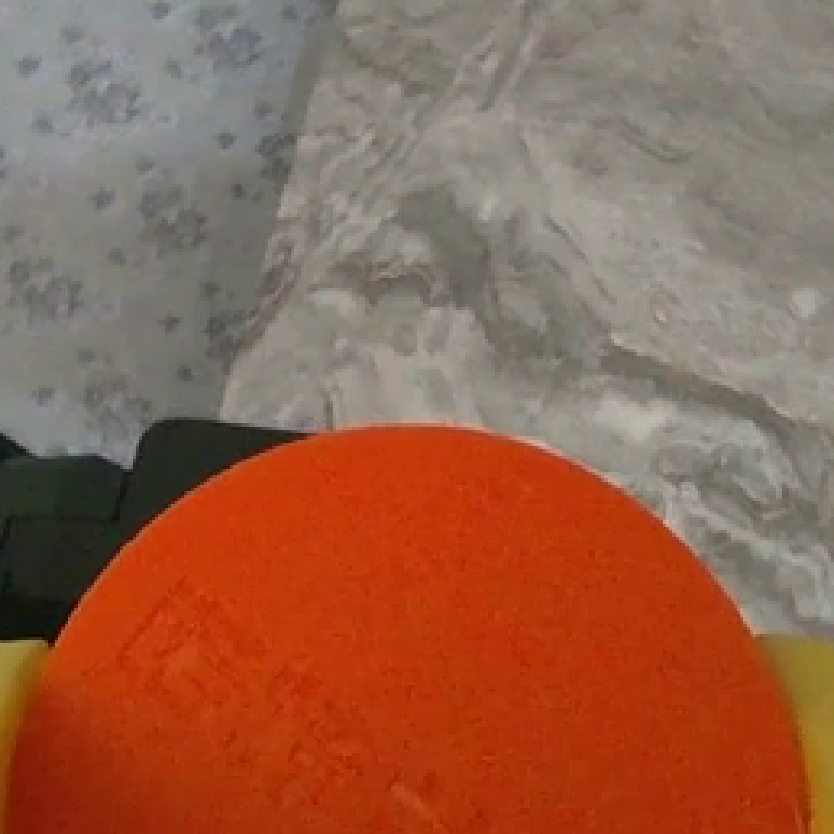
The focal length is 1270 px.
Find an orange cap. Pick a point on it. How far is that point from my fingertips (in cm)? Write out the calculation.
Where the fingertips would meet: at (396, 715), depth ~ 9.3 cm
Orange cap: at (402, 728), depth ~ 7.4 cm
Forward = object depth - fingertip depth = 7.4 - 9.3 = -1.9 cm
Right of the fingertips ~ 0.0 cm
Down from the fingertips ~ -0.7 cm
Total distance = sqrt(forward**2 + right**2 + down**2) = sqrt((-1.9)**2 + 0.0**2 + (-0.7)**2) = 2.0 cm
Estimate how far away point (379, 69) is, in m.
0.675
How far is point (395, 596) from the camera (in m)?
0.077
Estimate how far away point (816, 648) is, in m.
0.086
